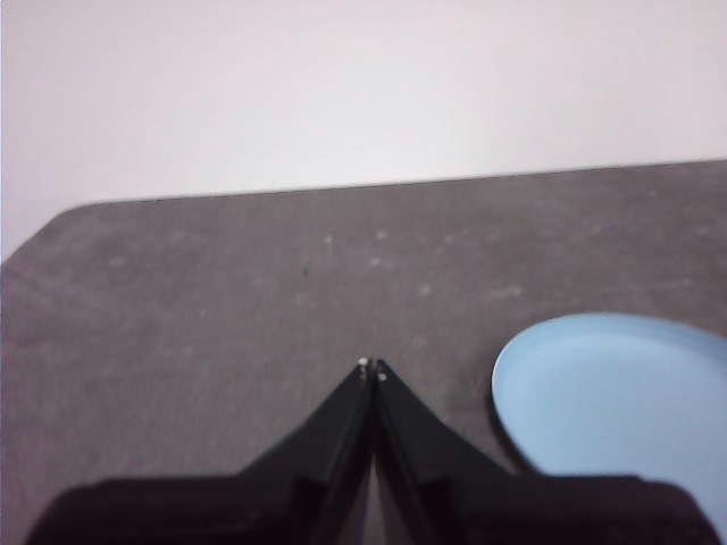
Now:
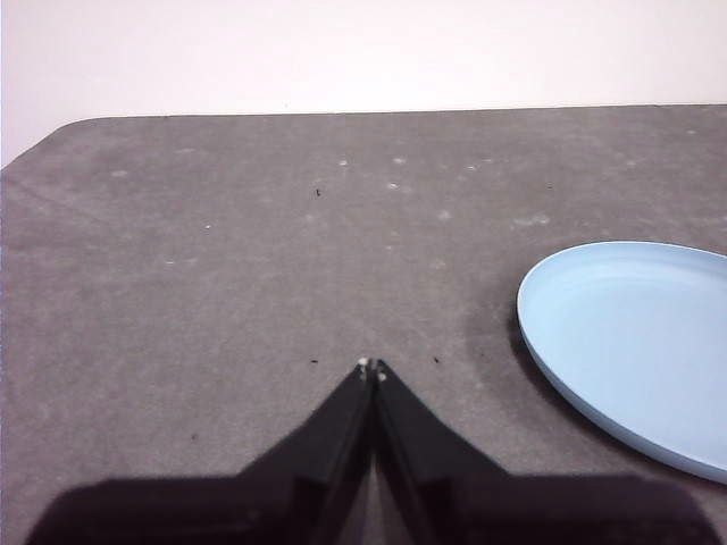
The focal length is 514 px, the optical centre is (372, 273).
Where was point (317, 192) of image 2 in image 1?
[305, 271]
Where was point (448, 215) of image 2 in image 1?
[428, 289]
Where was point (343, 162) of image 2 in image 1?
[329, 239]
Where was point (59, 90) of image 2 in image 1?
[57, 179]
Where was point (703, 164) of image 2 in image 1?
[664, 226]
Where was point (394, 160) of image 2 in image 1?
[377, 235]
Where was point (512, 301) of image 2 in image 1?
[489, 377]
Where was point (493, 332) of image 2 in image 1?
[473, 409]
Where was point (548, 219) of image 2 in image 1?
[520, 290]
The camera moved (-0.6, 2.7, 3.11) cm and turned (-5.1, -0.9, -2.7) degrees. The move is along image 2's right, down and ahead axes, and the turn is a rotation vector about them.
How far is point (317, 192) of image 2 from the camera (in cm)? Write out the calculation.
Match in image 1: (305, 271)
Lens distortion: small
With the camera's turn undone = (305, 271) rotated by (5.1, 0.9, 2.7) degrees = (314, 222)
Parallax in y = 222 - 192 = 30 px
Pixels from centre = 222 - 273 = -51 px
Depth = (focal length · move down - pixels from centre · move ahead) / parallax = (514 · 2.7 - (-51) · 3.11) / 30 = (1387.8 - (-158.61)) / 30 = 1546.41 / 30 = 51.5 cm
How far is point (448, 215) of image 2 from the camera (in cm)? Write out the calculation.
Match in image 1: (428, 289)
Lens distortion: small
With the camera's turn undone = (428, 289) rotated by (5.1, 0.9, 2.7) degrees = (437, 246)
Parallax in y = 246 - 215 = 31 px
Pixels from centre = 246 - 273 = -27 px
Depth = (focal length · move down - pixels from centre · move ahead) / parallax = (514 · 2.7 - (-27) · 3.11) / 31 = (1387.8 - (-83.97)) / 31 = 1471.77 / 31 = 47.5 cm
